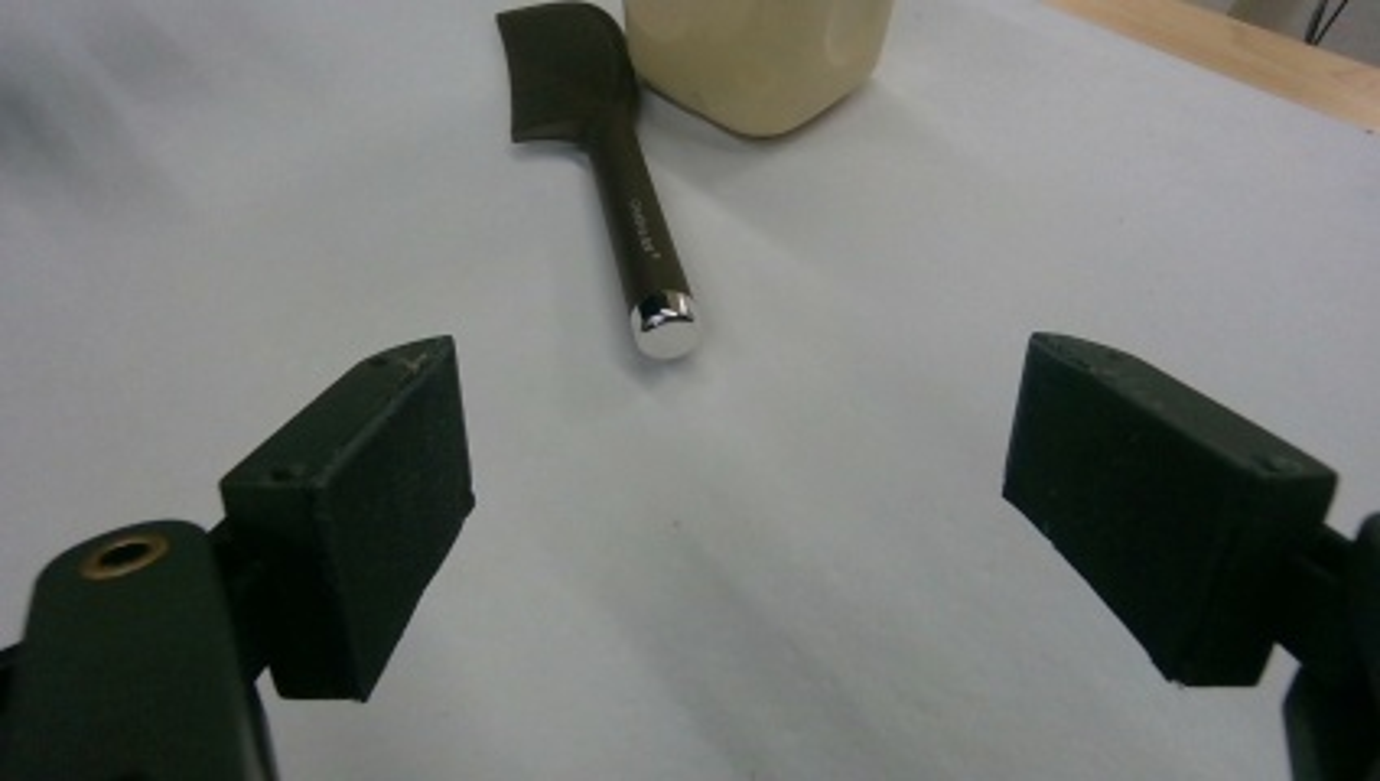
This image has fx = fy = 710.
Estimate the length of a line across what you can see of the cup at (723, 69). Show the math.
Actual span ≈ 9.2 cm
Opposite edges: (636, 69), (873, 69)
Span in the image = 873 − 636 = 237 px
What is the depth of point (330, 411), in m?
0.082
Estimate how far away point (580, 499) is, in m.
0.180
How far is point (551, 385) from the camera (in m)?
0.200
